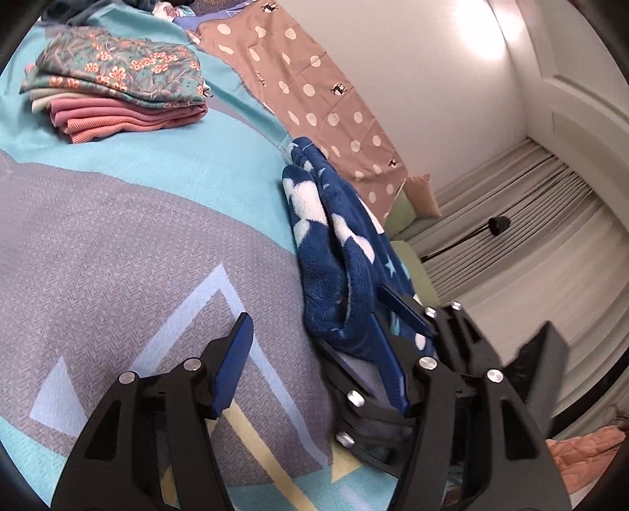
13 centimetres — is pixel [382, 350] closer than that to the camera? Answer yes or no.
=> yes
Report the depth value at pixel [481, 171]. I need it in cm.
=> 157.5 centimetres.
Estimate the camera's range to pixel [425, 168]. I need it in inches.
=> Estimated at 63.6 inches.
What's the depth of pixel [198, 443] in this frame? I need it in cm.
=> Looks like 4.2 centimetres.
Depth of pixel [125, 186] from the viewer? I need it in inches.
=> Depth: 4.7 inches.
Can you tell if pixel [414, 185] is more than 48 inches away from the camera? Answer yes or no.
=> yes
